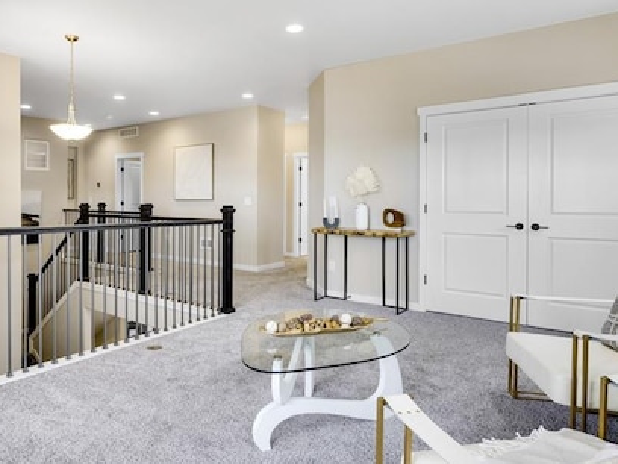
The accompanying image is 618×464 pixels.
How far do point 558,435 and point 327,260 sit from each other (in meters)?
3.79

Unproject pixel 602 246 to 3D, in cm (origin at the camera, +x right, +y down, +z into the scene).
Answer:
(241, 11, 405)

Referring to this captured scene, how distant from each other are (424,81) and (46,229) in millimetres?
3787

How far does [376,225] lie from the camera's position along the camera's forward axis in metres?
4.95

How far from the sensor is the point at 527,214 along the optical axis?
168 inches

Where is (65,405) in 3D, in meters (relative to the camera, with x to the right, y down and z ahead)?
(-1.34, 0.95, 2.27)

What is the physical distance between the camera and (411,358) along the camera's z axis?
332 cm

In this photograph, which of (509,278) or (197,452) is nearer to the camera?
(197,452)

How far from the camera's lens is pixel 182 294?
4.48m

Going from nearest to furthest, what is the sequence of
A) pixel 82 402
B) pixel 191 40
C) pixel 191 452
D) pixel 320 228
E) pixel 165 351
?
pixel 191 452, pixel 82 402, pixel 165 351, pixel 191 40, pixel 320 228

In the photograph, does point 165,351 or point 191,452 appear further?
point 165,351

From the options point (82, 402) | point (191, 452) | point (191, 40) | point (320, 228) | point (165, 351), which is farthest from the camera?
point (320, 228)

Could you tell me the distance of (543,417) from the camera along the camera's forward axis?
8.32ft

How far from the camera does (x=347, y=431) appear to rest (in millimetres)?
2238

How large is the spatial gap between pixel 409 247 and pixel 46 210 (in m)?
6.57

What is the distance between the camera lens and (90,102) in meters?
6.34

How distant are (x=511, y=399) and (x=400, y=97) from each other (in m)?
3.09

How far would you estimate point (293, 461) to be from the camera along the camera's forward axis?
6.37 feet

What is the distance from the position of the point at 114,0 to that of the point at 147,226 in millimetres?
1852

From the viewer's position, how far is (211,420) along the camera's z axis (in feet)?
7.33

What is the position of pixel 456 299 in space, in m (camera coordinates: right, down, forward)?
(1.43, 0.66, 4.62)

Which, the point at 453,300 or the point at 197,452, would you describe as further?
the point at 453,300

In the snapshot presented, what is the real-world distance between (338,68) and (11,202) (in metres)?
3.90
